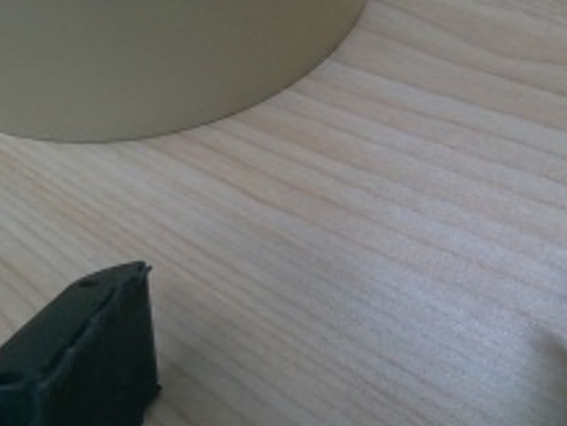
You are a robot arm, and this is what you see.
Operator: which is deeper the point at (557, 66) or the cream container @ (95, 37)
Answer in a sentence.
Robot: In terms of distance to the camera, between the point at (557, 66) and the cream container @ (95, 37) the larger belongs to the point at (557, 66).
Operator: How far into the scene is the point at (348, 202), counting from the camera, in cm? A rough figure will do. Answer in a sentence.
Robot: From the viewpoint of this photo, the point at (348, 202) is 12 cm away.
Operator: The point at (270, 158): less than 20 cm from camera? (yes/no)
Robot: yes
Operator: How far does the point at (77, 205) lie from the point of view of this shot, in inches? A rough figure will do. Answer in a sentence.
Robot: From the lens, the point at (77, 205) is about 5 in away.
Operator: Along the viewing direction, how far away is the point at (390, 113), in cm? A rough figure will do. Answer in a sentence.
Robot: Along the camera's viewing axis, the point at (390, 113) is 13 cm out.
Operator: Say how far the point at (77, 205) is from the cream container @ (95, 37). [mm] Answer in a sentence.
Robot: The vector from the point at (77, 205) to the cream container @ (95, 37) has a length of 35 mm.
